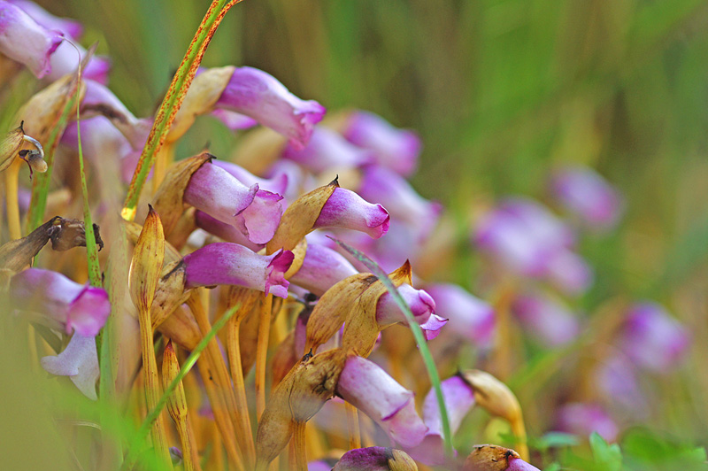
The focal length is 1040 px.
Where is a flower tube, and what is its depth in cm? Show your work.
Pixel: (271, 104)
Edge pixels: (228, 82), (313, 127)
Size in pixels = √((313 - 228)² + (127 - 82)²) = 96 px
Real size ≈ 2.3 cm
Depth = focal length · real size / size in pixels = 1040 · 2.3 / 96 = 24.9 cm
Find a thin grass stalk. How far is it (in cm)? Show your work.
Pixel: (417, 337)
Edge pixels: (334, 238), (452, 452)
Size in pixels = √((452 - 334)² + (452 - 238)²) = 244 px
Real size ≈ 4.7 cm
Depth = focal length · real size / size in pixels = 1040 · 4.7 / 244 = 20.0 cm
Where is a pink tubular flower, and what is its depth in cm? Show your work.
Pixel: (238, 268)
Edge pixels: (184, 263), (286, 271)
Size in pixels = √((286 - 184)² + (271 - 263)²) = 102 px
Real size ≈ 2.0 cm
Depth = focal length · real size / size in pixels = 1040 · 2.0 / 102 = 20.4 cm
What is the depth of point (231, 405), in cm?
22.0
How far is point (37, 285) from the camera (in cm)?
19.7
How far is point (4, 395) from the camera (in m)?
0.173
